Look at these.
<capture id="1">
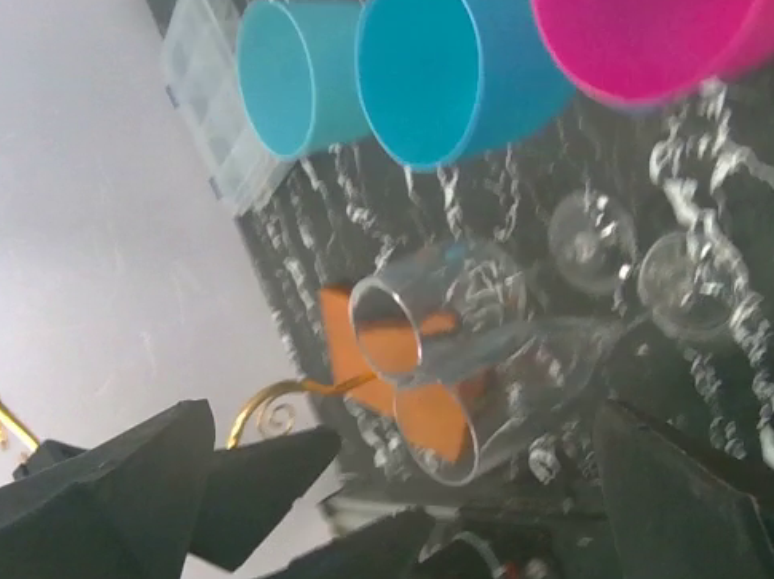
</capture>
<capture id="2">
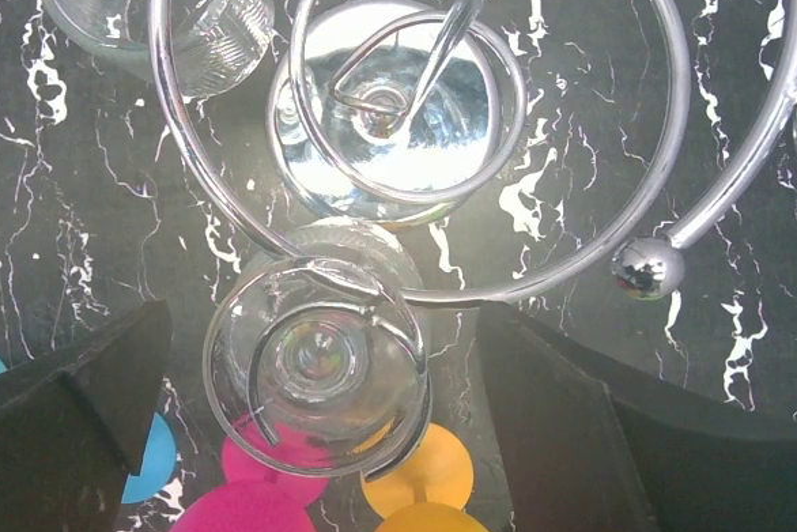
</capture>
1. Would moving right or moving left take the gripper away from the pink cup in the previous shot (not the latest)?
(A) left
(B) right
(A) left
